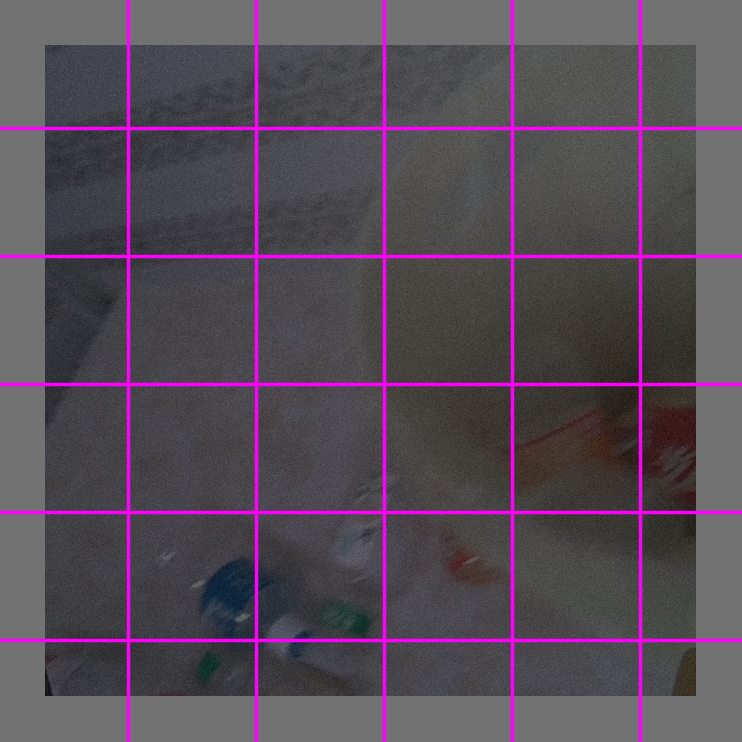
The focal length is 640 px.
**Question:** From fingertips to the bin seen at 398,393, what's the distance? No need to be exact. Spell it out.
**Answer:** six inches

